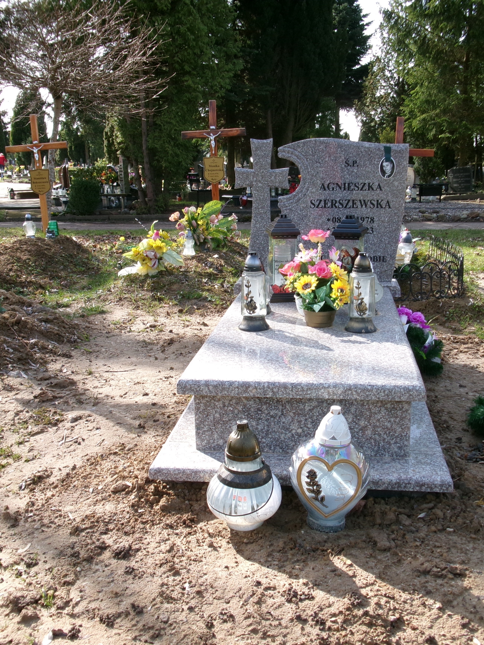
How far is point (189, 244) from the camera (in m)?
6.502
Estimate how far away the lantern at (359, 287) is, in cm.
285.4
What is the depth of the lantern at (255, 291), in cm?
290.1
